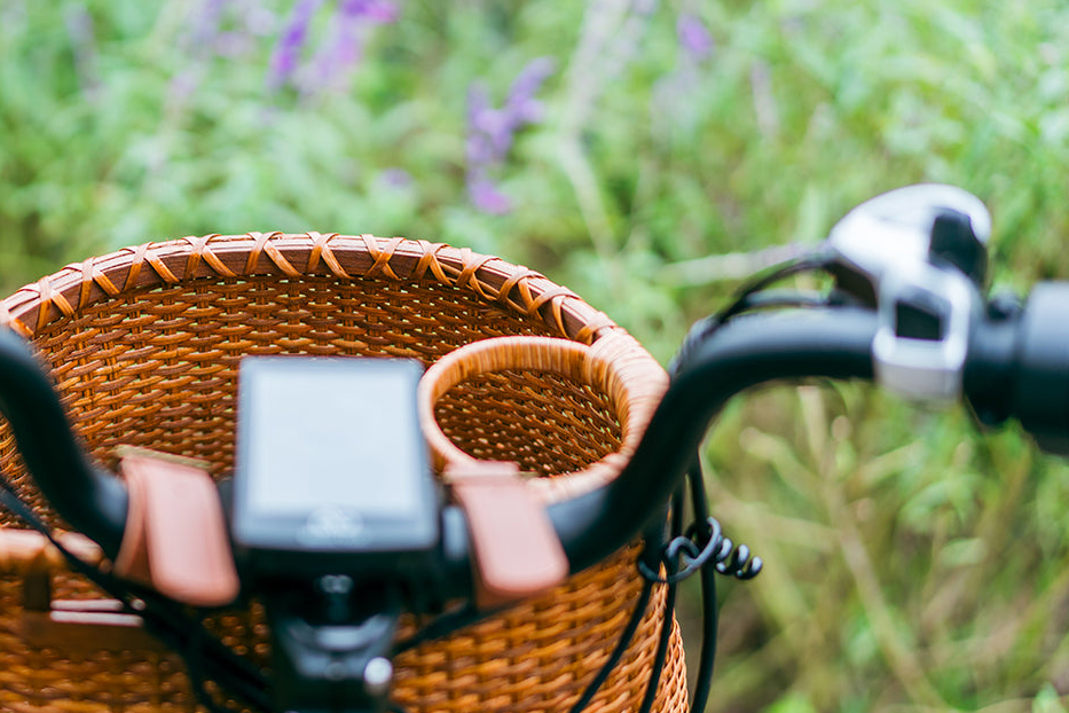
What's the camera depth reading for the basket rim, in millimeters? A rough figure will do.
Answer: approx. 862 mm
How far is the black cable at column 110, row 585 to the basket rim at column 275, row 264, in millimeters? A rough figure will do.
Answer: approx. 243 mm
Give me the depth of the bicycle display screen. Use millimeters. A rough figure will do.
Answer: approx. 624 mm
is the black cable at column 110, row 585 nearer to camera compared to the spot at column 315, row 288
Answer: yes
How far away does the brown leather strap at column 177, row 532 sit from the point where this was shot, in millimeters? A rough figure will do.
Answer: approx. 625 mm
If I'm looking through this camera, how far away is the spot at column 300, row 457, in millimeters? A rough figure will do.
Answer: approx. 625 mm
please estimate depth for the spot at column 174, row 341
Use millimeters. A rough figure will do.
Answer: approx. 891 mm
